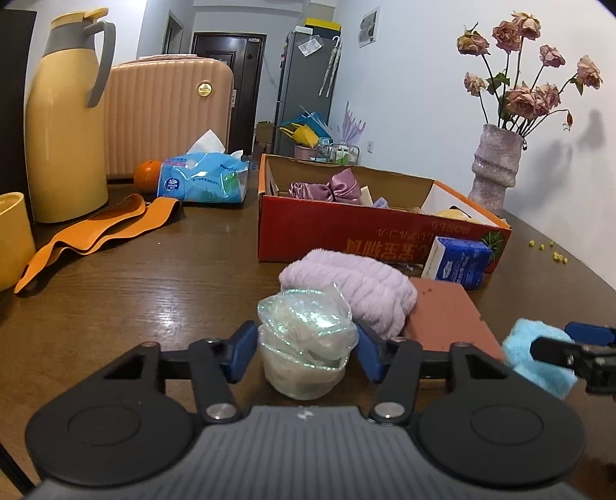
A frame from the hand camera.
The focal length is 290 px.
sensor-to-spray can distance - Spray can not found
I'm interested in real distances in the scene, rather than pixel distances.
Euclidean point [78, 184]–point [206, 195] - 195 millimetres
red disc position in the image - Not in frame
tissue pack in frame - Yes
